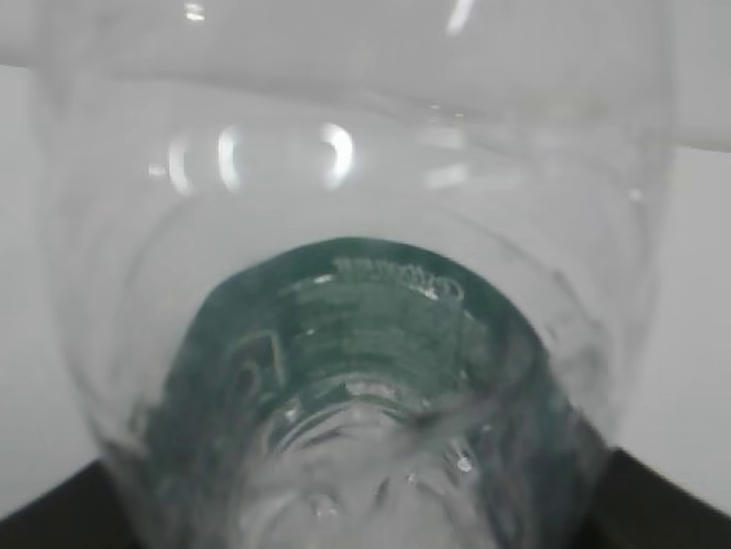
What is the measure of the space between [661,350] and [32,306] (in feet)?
0.957

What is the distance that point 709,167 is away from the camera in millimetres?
418

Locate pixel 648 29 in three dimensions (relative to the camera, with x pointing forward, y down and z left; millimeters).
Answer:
(411, -160, -185)

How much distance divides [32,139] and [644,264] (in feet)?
1.282

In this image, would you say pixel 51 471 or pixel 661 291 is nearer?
pixel 51 471

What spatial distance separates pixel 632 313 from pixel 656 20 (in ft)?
0.716

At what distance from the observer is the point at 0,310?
0.300 m

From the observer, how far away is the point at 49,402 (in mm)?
261

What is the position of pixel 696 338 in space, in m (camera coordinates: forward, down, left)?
(0.297, 0.029, -0.152)

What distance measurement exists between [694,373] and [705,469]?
0.050 metres

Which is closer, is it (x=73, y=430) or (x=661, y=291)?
(x=73, y=430)

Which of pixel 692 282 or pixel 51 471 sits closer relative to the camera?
pixel 51 471

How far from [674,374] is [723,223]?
0.137m

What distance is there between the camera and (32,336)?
0.289 meters

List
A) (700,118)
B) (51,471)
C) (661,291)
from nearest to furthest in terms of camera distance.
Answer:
(51,471) < (661,291) < (700,118)

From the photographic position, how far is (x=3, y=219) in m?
0.355

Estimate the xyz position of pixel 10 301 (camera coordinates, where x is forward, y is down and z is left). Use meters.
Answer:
(0.306, 0.012, 0.169)

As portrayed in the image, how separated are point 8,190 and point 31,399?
0.172 meters

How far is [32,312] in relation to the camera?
0.300m

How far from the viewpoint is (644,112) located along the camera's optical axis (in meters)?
0.433

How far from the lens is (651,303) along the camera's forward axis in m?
0.315

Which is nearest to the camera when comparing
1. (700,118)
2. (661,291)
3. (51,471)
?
(51,471)

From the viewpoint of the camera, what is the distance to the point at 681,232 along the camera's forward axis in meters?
0.362
